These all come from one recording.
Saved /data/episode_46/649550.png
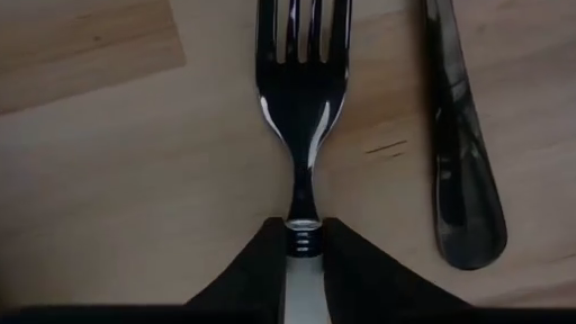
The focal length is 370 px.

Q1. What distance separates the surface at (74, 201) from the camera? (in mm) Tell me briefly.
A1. About 95 mm.

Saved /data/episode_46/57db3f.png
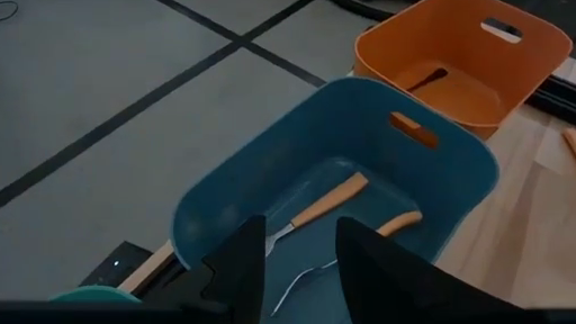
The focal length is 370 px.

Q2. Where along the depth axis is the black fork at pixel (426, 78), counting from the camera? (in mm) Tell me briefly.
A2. 585 mm.

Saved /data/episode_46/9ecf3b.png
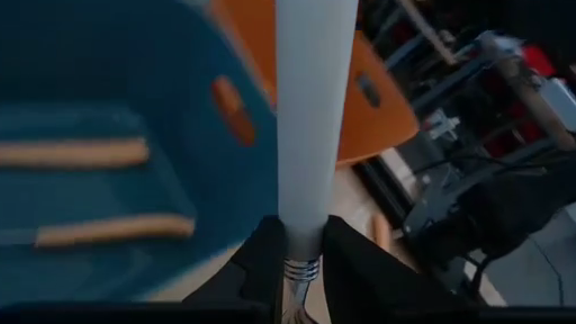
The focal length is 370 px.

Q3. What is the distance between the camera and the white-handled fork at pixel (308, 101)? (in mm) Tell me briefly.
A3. 82 mm.

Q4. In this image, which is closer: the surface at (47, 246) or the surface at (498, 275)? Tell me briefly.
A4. The surface at (47, 246), I think.

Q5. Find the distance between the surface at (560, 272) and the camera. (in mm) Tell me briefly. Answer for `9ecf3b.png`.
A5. Looks like 3872 mm.

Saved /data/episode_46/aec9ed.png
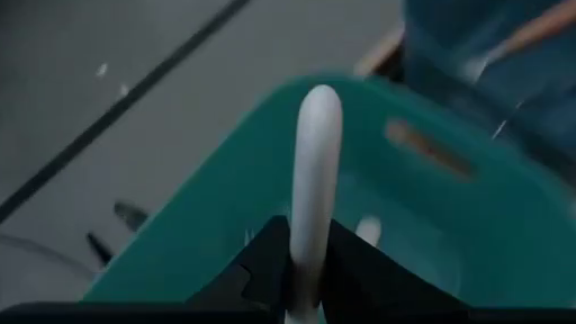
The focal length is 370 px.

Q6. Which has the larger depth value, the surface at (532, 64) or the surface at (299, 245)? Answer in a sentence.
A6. The surface at (532, 64) lies farther out.

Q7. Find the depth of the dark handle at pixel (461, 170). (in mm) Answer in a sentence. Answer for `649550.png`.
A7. The depth is 96 mm.

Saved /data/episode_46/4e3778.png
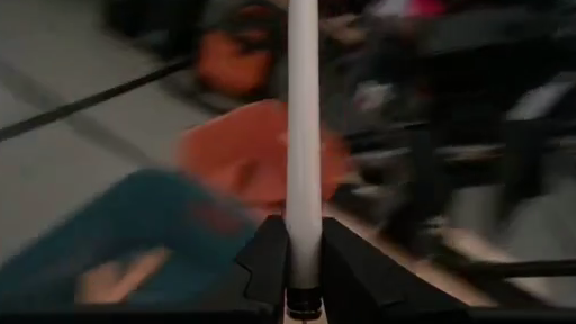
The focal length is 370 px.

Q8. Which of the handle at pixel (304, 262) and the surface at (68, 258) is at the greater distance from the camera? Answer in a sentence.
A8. The surface at (68, 258) is deeper.

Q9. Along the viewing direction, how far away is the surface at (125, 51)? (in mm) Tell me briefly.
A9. Depth: 2618 mm.

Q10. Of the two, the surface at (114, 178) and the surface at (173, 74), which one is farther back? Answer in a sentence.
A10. I'd go with the surface at (173, 74).

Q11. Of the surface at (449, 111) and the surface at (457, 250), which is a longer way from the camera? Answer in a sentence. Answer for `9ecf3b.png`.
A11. I'd go with the surface at (449, 111).

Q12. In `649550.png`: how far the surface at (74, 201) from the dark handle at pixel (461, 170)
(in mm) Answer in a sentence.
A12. It comes to 103 mm.

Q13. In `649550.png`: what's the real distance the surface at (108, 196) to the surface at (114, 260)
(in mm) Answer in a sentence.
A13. It comes to 19 mm.

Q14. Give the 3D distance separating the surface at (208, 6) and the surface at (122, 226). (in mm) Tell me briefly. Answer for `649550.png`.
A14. Just about 62 mm.

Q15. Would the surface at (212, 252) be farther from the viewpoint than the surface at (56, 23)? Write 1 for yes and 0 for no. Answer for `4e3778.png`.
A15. 0

